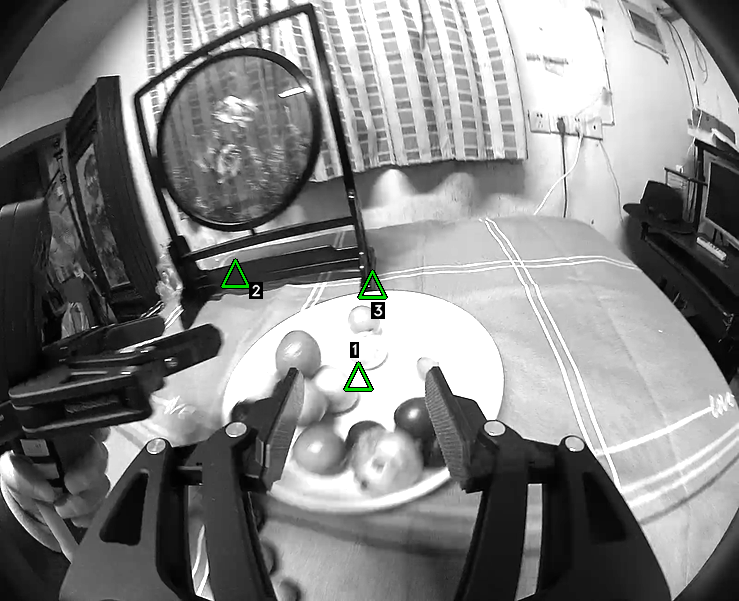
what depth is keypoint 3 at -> about 403 mm
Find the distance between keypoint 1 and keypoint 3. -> about 161 mm
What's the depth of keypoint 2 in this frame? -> about 467 mm
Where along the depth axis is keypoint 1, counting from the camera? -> about 277 mm
